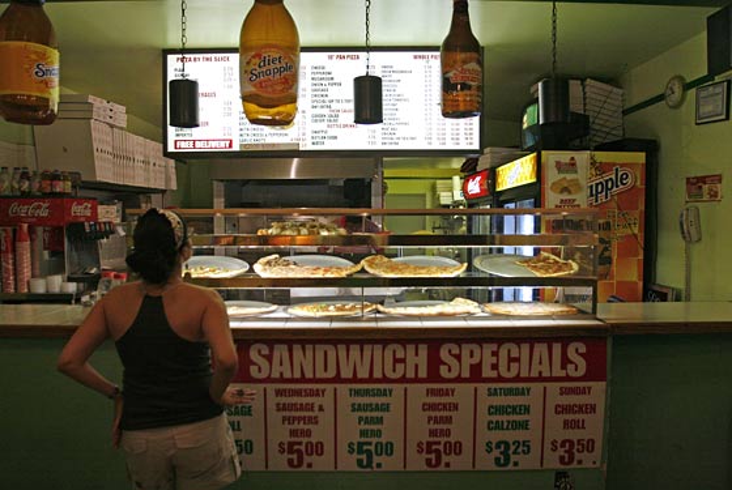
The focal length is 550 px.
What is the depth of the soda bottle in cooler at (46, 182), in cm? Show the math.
Edges: (46, 170), (46, 194)
True size ≈ 16.5 cm
Apparent size = 194 - 170 = 24 px
Distance = focal length × true size / apparent size = 550 × 16.5 / 24 = 378.1 cm
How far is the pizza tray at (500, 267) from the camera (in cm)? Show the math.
Edges: (473, 266), (529, 270)
True size ≈ 25.7 cm
Apparent size = √((529 - 473)² + (270 - 266)²) = 56 px
Distance = focal length × true size / apparent size = 550 × 25.7 / 56 = 252.4 cm
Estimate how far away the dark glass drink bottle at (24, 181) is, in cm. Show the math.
Edges: (24, 167), (24, 195)
True size ≈ 19.1 cm
Apparent size = 195 - 167 = 28 px
Distance = focal length × true size / apparent size = 550 × 19.1 / 28 = 375.2 cm
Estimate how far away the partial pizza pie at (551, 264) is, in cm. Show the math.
Edges: (517, 264), (577, 264)
True size ≈ 26.8 cm
Apparent size = 577 - 517 = 60 px
Distance = focal length × true size / apparent size = 550 × 26.8 / 60 = 245.7 cm
